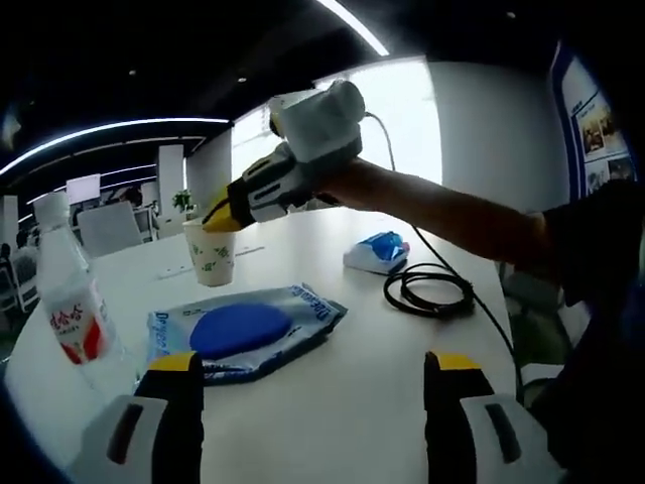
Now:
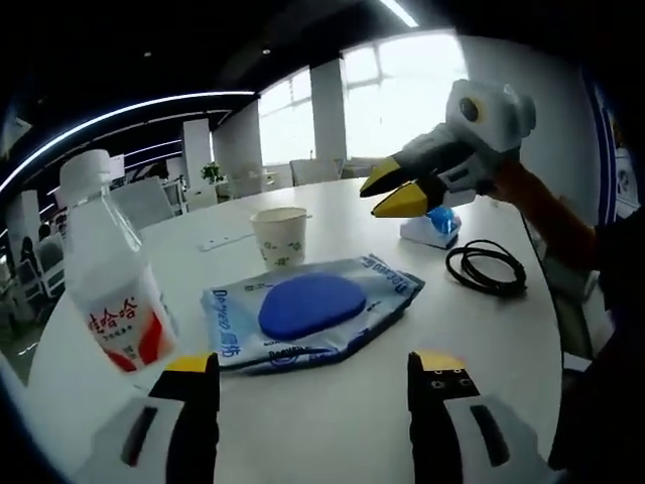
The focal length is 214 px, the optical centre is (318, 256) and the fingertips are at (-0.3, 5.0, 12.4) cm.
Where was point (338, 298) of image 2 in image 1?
[262, 324]
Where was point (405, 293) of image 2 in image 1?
[326, 320]
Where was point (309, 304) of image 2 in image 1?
[236, 328]
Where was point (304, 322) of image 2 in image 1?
[228, 343]
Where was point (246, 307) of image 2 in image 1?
[182, 329]
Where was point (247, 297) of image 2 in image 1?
[184, 321]
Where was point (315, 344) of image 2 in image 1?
[234, 363]
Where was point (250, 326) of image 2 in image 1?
[182, 345]
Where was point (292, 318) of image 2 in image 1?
[219, 340]
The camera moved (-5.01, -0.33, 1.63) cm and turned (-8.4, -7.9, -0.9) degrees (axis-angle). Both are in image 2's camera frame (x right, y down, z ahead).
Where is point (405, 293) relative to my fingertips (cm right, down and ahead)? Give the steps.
In image 1: (326, 320)
Lens distortion: too large to triangulate
Estimated depth ≈ 20.3 cm
Right of the camera ≈ 8.9 cm
Down from the camera ≈ 3.8 cm
Offset = (right, down, depth) − fingertips = (8.9, 3.8, 20.3) − (-0.3, 5.0, 12.4) = (9.2, -1.2, 7.9) cm
Is that point where the fingertips would close? no
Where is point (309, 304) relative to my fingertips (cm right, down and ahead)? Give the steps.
In image 1: (236, 328)
Lens distortion: too large to triangulate
Estimated depth ≈ 20.4 cm
Right of the camera = (x − centre x) × depth / focal length = (309 − 318) × 20.4 / 214 = -0.9 cm
Down from the camera = (y − centre y) × depth / focal length = (304 − 256) × 20.4 / 214 = 4.6 cm
Offset = (right, down, depth) − fingertips = (-0.9, 4.6, 20.4) − (-0.3, 5.0, 12.4) = (-0.6, -0.4, 8.0) cm
Is that point where the fingertips would close? no
